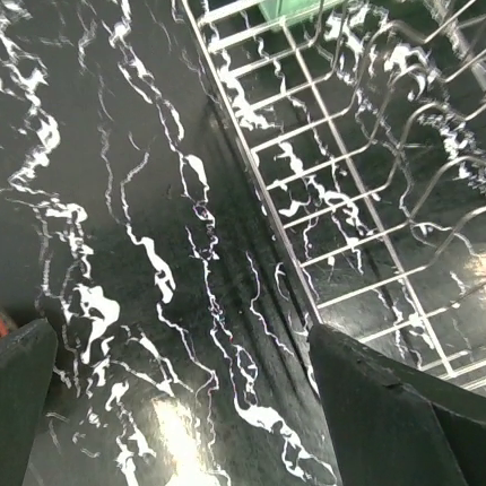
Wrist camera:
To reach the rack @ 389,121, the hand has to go right.
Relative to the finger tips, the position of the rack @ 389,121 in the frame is higher.
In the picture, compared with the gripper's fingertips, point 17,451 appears lower.
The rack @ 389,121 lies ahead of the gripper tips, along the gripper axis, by 224mm.
